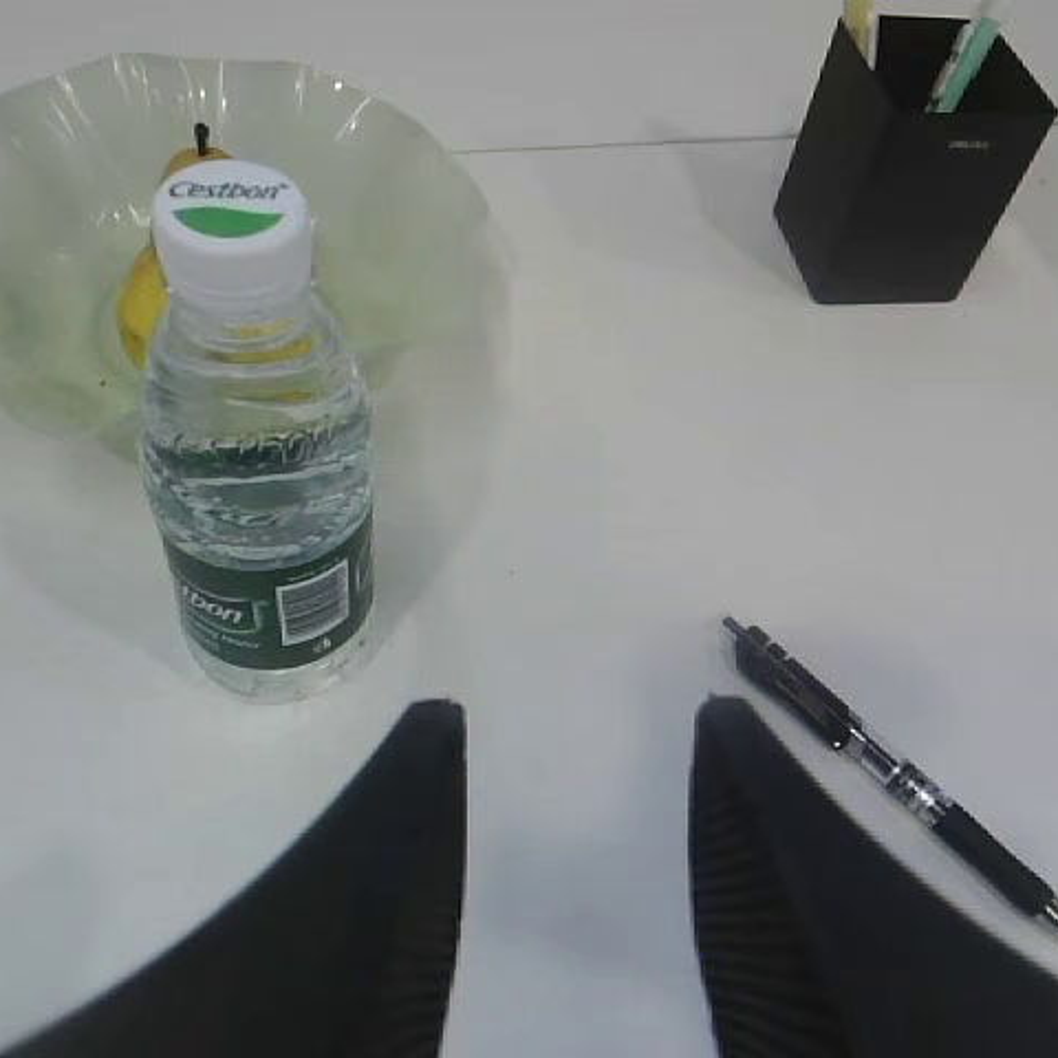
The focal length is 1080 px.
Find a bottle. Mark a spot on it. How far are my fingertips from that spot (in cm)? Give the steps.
Where the fingertips would meet: at (580, 778), depth ≈ 12.0 cm
Bottle: at (265, 441), depth ≈ 25.7 cm
Ahead = object depth - fingertip depth = 25.7 - 12.0 = 13.7 cm
Right of the fingertips ≈ -7.2 cm
Down from the fingertips ≈ -4.4 cm
Total distance = √(ahead² + right² + down²) = √(13.7² + (-7.2)² + (-4.4)²) = 16.1 cm
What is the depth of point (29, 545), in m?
0.375
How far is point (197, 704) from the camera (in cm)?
34.6
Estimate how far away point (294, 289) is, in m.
0.236
